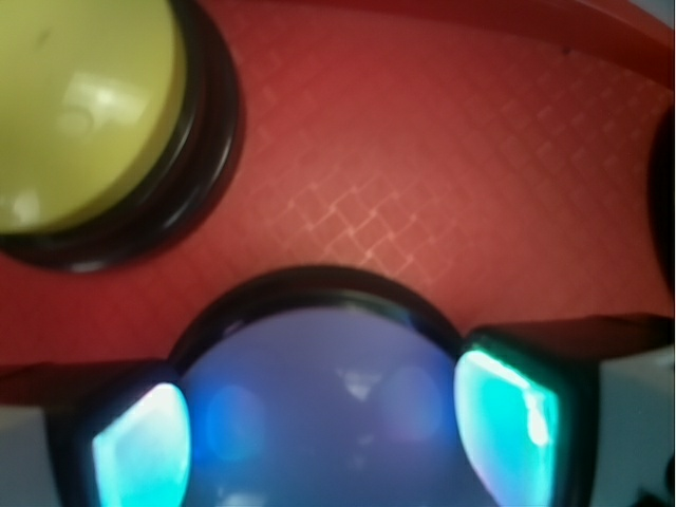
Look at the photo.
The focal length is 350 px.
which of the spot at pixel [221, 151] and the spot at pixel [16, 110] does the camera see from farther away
the spot at pixel [221, 151]
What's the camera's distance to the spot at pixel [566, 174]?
10.3 cm
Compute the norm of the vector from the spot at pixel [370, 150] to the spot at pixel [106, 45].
6.6 cm
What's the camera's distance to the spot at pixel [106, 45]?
6.4 cm
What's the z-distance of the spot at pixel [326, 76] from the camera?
9.6 cm
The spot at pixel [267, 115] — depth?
9.5 cm
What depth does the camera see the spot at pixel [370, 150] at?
9.7 cm
